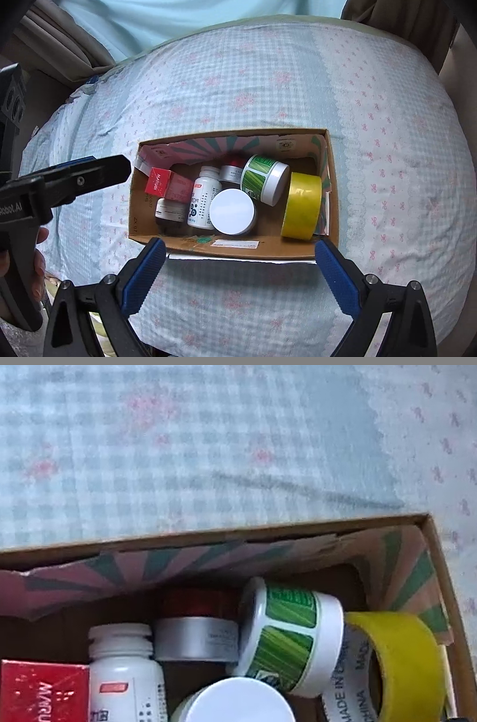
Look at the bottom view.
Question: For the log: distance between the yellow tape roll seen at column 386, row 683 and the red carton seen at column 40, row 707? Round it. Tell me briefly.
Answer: Roughly 19 cm in a straight line.

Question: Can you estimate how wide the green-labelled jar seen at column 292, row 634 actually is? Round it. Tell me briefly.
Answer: My estimate is 6 cm.

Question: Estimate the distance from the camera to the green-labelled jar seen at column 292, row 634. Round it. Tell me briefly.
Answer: It's roughly 31 cm from the lens.

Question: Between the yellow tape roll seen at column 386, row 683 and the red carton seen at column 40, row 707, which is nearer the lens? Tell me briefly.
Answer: It's the red carton.

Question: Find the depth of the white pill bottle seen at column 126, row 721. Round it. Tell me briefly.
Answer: About 29 cm.

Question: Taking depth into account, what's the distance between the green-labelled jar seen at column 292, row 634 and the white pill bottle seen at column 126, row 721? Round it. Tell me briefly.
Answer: Roughly 11 cm in a straight line.

